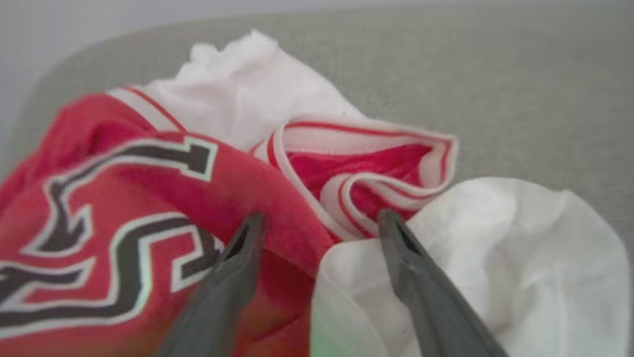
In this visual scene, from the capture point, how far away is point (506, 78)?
23.3cm

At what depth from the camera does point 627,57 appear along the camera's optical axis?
0.24 metres

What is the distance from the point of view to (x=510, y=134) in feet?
0.68

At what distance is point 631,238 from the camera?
0.545 feet

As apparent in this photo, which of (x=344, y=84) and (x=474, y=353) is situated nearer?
(x=474, y=353)

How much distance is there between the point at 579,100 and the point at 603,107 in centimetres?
1.8

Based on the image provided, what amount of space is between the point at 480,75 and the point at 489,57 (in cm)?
2.6

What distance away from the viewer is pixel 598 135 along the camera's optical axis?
0.660 ft

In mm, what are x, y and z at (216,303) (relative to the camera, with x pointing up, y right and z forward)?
(-30, -24, 68)

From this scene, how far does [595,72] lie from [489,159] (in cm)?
14.7

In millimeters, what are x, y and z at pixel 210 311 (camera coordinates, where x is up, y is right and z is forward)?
(-31, -25, 67)

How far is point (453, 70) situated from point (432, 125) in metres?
0.07

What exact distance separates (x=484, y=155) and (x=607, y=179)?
8.4 centimetres

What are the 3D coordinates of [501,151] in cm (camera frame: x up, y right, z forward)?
(1.9, 13.2, 20.1)

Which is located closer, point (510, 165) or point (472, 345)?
point (472, 345)

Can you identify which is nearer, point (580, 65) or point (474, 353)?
point (474, 353)

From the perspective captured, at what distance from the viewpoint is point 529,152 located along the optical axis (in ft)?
0.65

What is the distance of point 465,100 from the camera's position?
0.23 meters

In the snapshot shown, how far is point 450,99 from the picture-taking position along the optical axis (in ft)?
0.74

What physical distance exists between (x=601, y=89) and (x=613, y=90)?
0.035ft

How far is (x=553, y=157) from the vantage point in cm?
19.5
